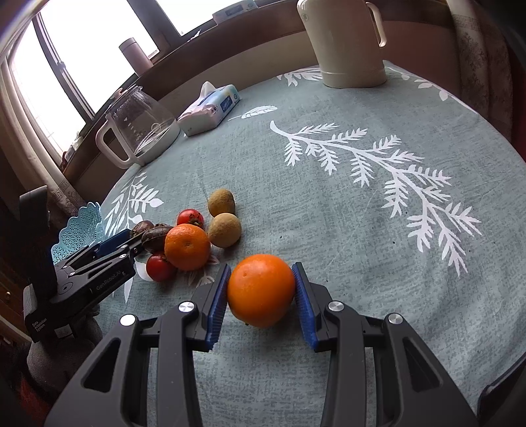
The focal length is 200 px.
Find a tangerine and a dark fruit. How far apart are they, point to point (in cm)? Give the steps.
Tangerine: pixel (262, 285), depth ≈ 9.4 cm
Dark fruit: pixel (154, 237), depth ≈ 16.8 cm
Offset in the image plane ≈ 10.0 cm
Depth offset = 16.8 - 9.4 = 7.4 cm
Straight-line distance = √(offset in the image plane² + depth offset²) = √(10.0² + 7.4²) = 12.4 cm
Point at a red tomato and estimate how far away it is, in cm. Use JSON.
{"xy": [159, 269], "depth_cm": 16.0}
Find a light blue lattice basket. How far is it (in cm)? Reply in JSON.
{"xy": [90, 218], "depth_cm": 30.1}
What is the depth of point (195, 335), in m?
0.06
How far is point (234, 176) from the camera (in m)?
0.23
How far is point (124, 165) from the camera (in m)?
0.41
